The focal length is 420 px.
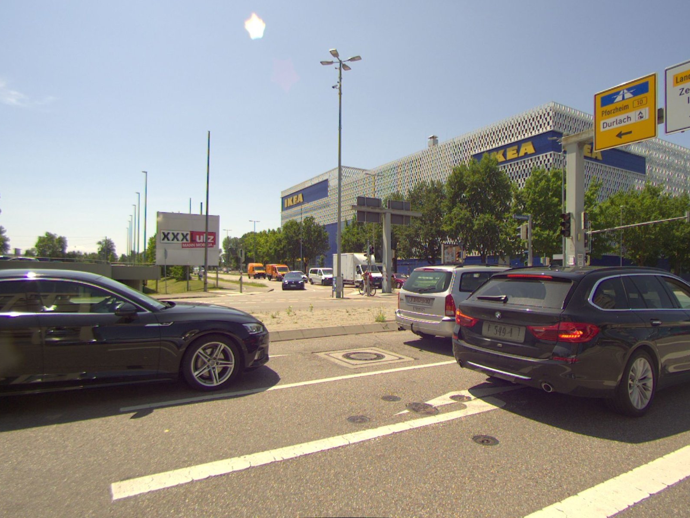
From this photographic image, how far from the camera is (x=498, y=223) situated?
5973 cm

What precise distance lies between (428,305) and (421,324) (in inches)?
13.5

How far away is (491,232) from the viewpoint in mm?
61497

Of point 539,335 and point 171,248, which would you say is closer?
point 539,335

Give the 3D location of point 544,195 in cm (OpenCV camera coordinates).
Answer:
(2745, -835, 5803)

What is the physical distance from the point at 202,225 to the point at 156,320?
111 ft

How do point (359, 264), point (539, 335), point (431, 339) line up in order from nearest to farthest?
point (539, 335) → point (431, 339) → point (359, 264)

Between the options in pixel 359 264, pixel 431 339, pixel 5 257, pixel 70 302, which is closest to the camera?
pixel 70 302

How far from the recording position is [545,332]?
4.03 metres

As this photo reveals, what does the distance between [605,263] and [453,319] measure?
88185 mm

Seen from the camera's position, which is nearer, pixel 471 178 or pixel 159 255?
pixel 159 255

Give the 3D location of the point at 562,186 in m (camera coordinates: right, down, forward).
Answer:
(7.58, -2.42, 14.69)

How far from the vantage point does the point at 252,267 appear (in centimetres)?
7283

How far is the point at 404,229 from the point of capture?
73798 mm

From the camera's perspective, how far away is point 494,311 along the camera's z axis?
4429 mm

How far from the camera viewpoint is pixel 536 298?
13.6 ft

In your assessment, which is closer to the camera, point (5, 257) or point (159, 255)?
point (5, 257)

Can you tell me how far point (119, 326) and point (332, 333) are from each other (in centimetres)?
486

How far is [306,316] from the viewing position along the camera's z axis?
1061 centimetres

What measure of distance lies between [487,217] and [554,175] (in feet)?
33.1

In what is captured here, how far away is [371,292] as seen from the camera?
2789 cm

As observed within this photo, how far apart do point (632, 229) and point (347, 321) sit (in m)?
60.3

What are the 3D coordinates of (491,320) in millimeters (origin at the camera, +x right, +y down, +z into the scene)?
(1575, 633, 4528)
